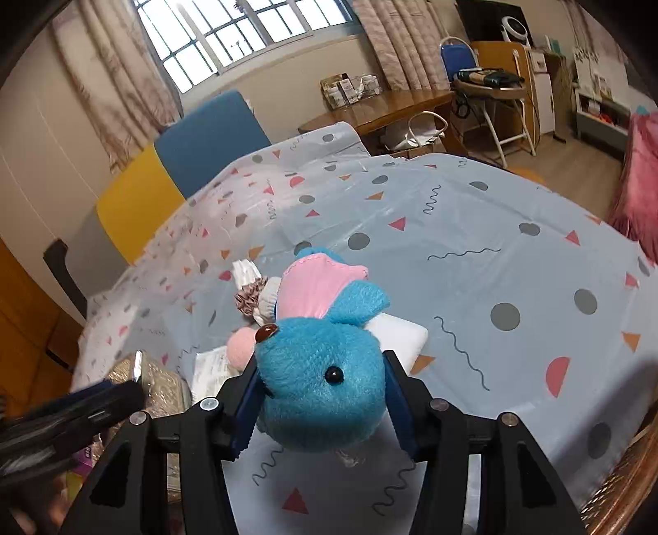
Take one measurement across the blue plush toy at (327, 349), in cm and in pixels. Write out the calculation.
Physical span: about 5.5 cm
Endpoints: (254, 347), (380, 351)
Span in the image = sqrt((380 - 254)^2 + (351 - 347)^2) = 126 px
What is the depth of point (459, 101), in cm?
98.4
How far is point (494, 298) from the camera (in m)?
0.208
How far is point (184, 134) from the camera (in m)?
0.705
